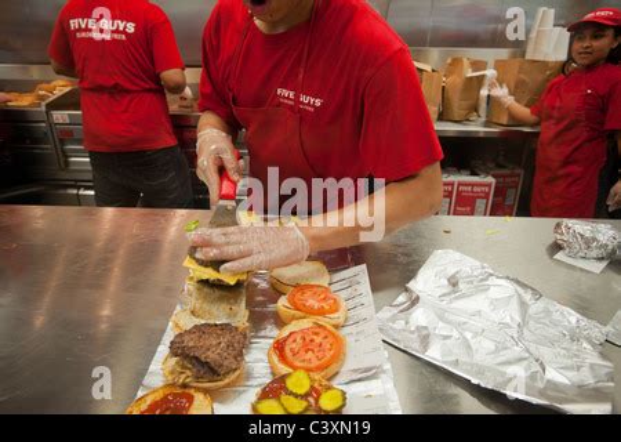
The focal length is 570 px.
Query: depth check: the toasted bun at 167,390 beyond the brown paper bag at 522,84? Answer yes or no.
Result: No
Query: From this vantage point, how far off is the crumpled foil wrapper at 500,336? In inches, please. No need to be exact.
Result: About 31 in
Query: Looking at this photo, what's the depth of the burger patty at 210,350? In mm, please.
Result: About 727 mm
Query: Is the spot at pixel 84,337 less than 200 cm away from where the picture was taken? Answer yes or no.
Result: Yes
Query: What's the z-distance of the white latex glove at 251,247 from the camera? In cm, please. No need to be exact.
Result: About 82 cm
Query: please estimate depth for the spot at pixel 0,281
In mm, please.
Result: About 933 mm
